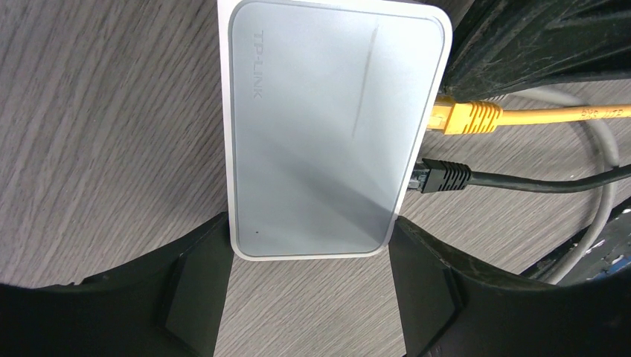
How far does the camera sit from the point at <120, 109>? [centimeters]
Answer:
11.4 centimeters
Give me the depth of the yellow plug located at <464, 118>. [centimeters]
Answer:
12.4 centimeters
Report the depth value at the point at <56, 63>. [centimeters]
Answer:
10.2 centimeters
What's the straight distance from the point at <175, 81> over to the yellow plug located at <464, 118>? [centimeters]
Answer:
10.8 centimeters
the depth at the point at <428, 229>? [centimeters]
Answer:
18.6 centimeters
Measure the straight-line distance from the point at <181, 126> to the point at <428, 229>. [centimeters]
Answer:
14.1 centimeters
How far do you reckon the point at <391, 179> is from the point at <56, 63>? [centimeters]
Answer:
12.0 centimeters
